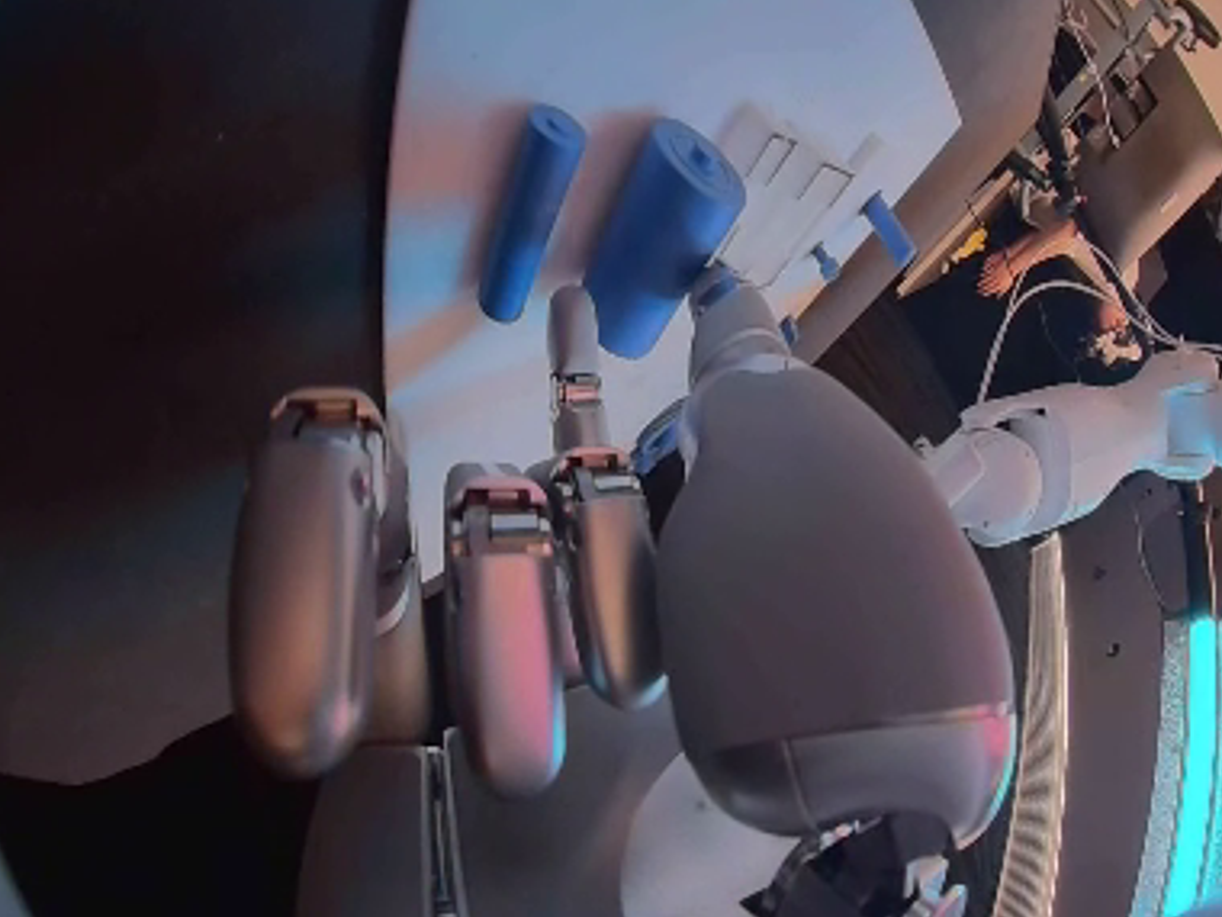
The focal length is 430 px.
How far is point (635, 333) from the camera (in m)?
0.140
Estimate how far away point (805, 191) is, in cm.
16.2
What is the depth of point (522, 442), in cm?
22.5
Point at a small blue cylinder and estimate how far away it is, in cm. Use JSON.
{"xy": [548, 156], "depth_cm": 8.4}
